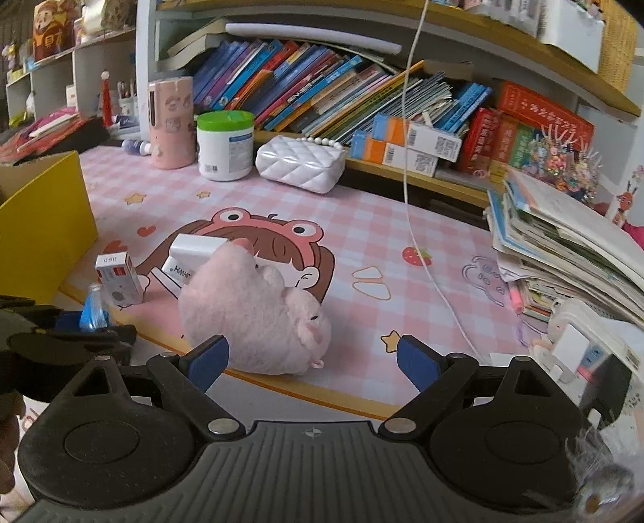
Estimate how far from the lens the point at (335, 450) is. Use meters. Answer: Somewhere near 0.050 meters.
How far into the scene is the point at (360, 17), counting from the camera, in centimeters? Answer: The point at (360, 17) sits about 40.1 centimeters away.
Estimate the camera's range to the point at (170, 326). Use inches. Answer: It's 9.3 inches away.
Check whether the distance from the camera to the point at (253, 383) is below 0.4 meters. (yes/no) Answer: Yes
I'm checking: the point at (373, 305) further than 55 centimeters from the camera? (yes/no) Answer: No
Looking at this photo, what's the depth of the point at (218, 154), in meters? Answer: The depth is 0.417 meters.
